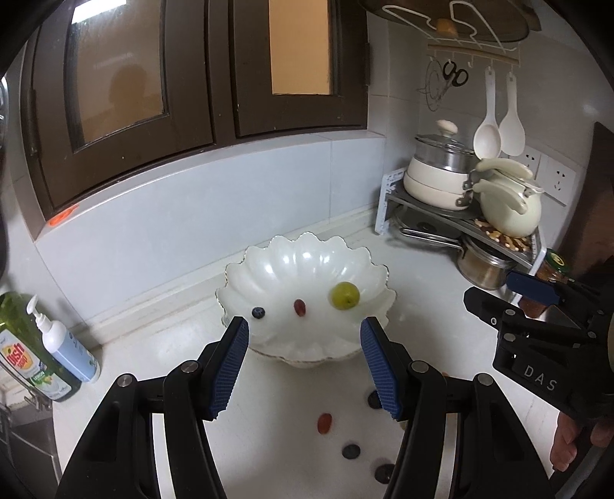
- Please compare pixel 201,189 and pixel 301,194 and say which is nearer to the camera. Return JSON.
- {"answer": "pixel 201,189"}
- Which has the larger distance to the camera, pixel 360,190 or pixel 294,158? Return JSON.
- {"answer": "pixel 360,190"}
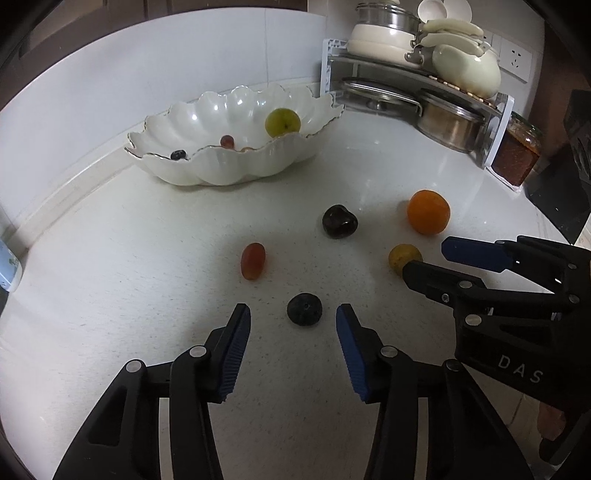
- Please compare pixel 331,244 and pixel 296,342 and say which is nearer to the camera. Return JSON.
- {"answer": "pixel 296,342"}
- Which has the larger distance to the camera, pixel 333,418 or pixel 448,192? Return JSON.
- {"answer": "pixel 448,192"}
